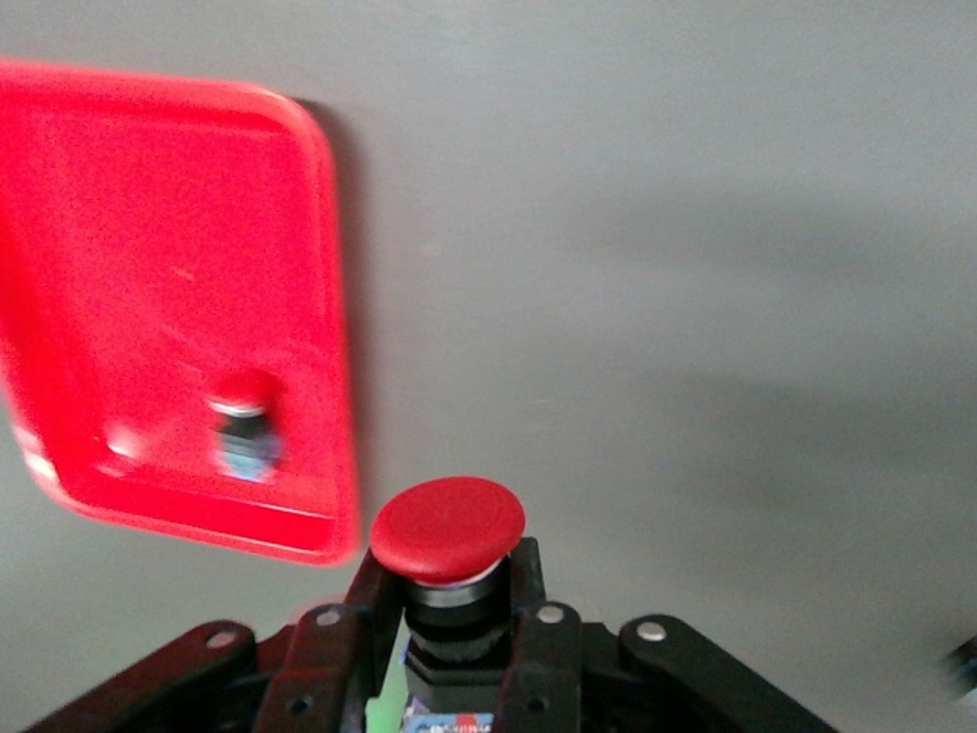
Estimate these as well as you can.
Would you say the red button @ (x=443, y=530) is wider than 7 cm?
A) No
B) Yes
Answer:
A) No
What's the camera's distance to the red tray?
A) 37.1 cm
B) 21.0 cm
C) 65.4 cm
D) 11.9 cm
Answer:
A) 37.1 cm
Report the depth value at the red button @ (x=443, y=530).
A) 26.9 cm
B) 13.4 cm
C) 38.1 cm
D) 19.0 cm
Answer:
B) 13.4 cm
